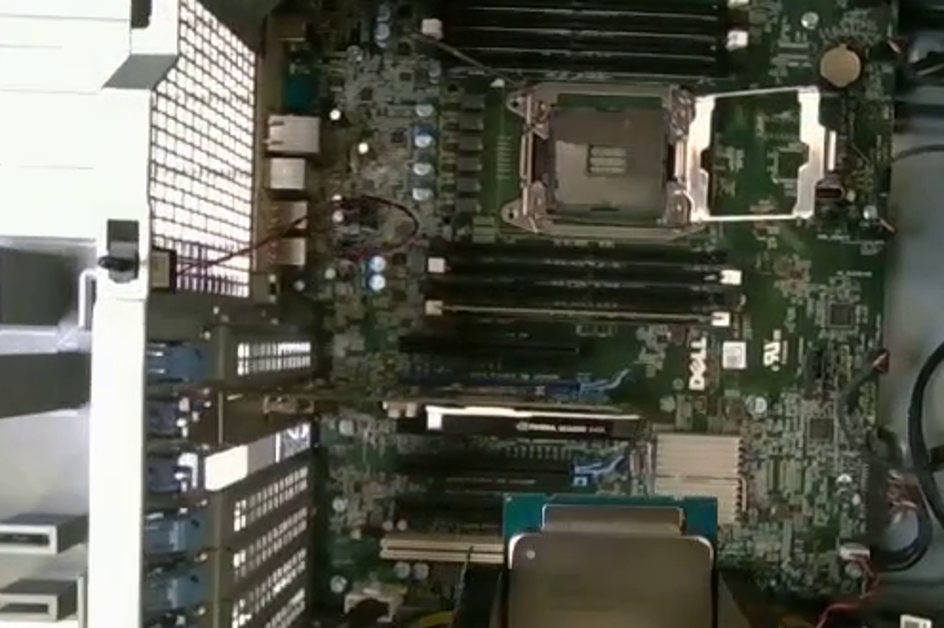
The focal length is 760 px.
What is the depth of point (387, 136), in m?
0.377
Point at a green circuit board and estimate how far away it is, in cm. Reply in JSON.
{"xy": [488, 313], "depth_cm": 37.8}
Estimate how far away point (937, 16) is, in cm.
39.0
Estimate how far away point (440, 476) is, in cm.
38.4
